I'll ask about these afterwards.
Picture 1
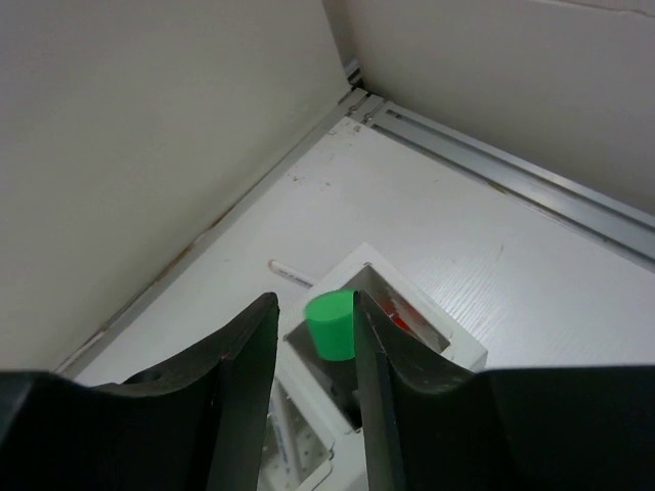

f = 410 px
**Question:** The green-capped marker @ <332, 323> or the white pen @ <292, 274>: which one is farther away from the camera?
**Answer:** The white pen

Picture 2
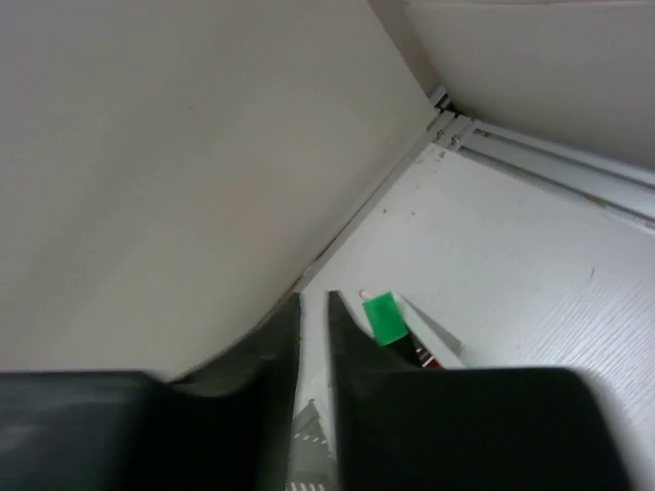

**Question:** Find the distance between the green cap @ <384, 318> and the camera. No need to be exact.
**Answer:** 290 mm

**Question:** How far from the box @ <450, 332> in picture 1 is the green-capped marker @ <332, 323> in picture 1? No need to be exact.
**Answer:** 109 mm

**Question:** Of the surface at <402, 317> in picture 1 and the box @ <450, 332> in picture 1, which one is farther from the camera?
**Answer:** The surface at <402, 317> in picture 1

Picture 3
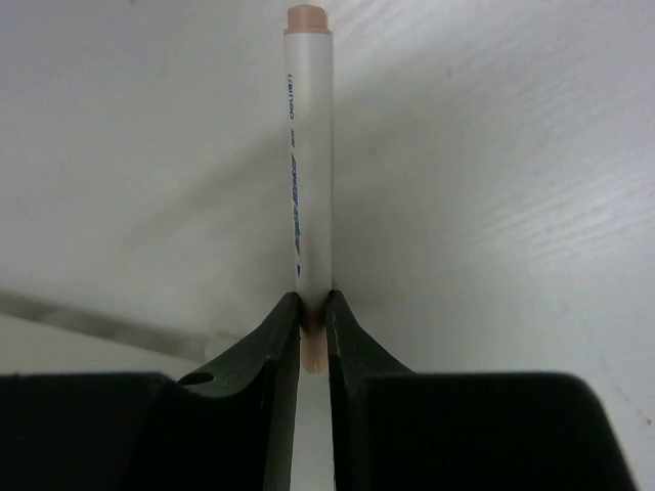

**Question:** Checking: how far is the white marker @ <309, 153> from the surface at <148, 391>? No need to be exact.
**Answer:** 93 mm

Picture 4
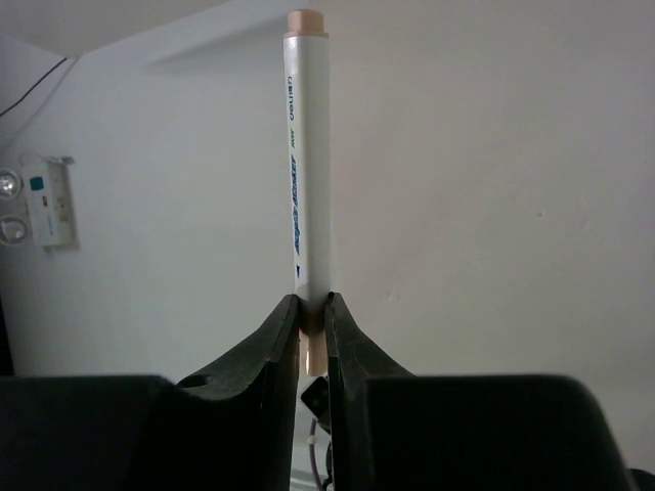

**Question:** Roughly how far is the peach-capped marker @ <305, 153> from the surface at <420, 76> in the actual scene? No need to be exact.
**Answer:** 676 mm

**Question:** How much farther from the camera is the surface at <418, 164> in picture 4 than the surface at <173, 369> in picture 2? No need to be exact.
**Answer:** 170 mm

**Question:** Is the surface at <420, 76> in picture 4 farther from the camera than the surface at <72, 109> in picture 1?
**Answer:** Yes

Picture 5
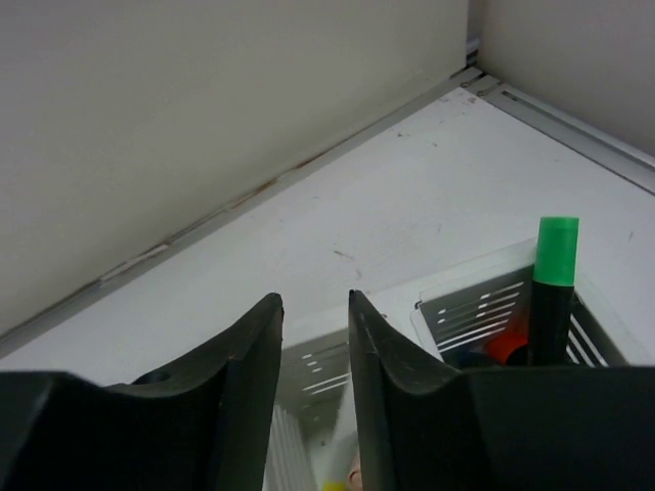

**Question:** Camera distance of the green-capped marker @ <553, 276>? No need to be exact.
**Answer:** 185 mm

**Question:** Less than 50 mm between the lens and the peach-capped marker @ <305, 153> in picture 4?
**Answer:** No

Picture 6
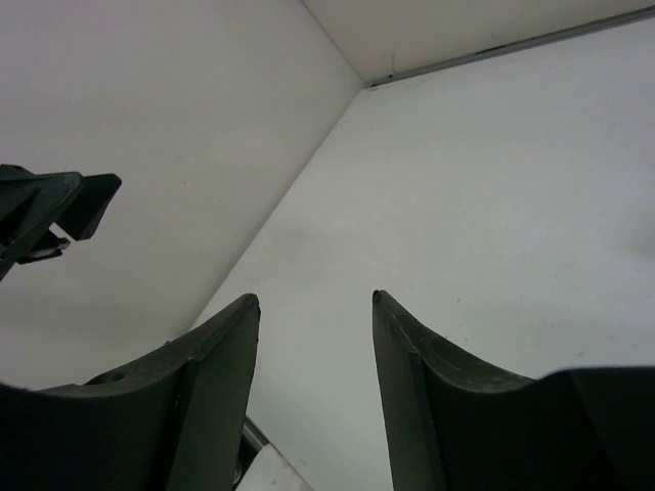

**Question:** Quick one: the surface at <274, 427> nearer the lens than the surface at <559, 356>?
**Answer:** No

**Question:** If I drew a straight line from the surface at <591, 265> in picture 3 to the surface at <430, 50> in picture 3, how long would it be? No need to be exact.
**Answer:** 87 mm

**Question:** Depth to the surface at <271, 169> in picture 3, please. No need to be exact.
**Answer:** 137 mm

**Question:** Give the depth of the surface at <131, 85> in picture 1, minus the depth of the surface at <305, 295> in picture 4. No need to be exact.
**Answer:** 239 mm

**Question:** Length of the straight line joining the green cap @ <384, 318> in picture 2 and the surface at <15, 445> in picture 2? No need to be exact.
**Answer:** 269 mm

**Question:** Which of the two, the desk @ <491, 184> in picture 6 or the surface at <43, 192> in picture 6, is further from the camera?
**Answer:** The desk @ <491, 184> in picture 6

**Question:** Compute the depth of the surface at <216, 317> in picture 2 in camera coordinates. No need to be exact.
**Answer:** 562 mm

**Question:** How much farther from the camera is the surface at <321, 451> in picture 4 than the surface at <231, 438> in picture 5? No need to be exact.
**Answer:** 667 mm

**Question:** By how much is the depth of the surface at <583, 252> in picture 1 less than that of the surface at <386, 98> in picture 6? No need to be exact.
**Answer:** 486 mm

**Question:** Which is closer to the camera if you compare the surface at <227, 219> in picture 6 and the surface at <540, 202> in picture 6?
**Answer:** The surface at <540, 202> in picture 6

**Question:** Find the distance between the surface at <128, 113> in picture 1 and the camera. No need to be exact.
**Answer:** 383 mm

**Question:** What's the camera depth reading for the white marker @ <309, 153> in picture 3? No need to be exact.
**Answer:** 117 mm

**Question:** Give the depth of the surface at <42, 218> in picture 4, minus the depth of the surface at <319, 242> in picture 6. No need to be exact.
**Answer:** 251 mm

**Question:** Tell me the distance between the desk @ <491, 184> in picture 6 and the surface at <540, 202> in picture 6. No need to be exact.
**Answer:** 75 mm

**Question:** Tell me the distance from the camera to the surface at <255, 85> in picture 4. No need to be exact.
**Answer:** 774 mm

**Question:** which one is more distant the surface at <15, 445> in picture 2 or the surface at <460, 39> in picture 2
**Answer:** The surface at <460, 39> in picture 2

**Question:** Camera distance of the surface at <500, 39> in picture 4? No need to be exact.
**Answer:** 658 mm

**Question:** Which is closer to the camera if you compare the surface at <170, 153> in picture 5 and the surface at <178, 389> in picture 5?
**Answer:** The surface at <178, 389> in picture 5

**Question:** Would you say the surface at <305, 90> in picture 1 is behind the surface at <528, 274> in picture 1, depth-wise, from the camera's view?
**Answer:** Yes

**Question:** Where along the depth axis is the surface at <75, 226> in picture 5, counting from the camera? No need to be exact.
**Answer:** 404 mm

